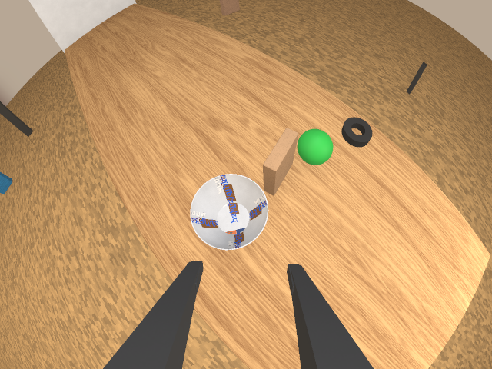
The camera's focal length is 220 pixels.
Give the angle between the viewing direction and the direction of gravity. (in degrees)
about 23 deg

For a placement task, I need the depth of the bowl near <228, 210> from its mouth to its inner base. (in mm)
about 51 millimeters

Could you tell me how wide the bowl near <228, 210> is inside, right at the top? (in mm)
about 120 millimeters

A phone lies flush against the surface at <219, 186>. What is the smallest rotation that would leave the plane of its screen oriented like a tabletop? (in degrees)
about 60 deg

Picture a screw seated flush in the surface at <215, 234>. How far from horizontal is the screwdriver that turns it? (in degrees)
about 34 deg

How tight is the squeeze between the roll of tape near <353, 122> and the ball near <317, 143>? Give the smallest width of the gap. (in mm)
about 54 millimeters

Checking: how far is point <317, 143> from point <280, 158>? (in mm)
about 91 millimeters

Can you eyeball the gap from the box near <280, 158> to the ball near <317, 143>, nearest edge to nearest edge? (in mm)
about 11 millimeters

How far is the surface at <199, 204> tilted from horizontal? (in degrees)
about 61 deg

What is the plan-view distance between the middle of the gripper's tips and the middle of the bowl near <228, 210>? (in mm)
about 103 millimeters

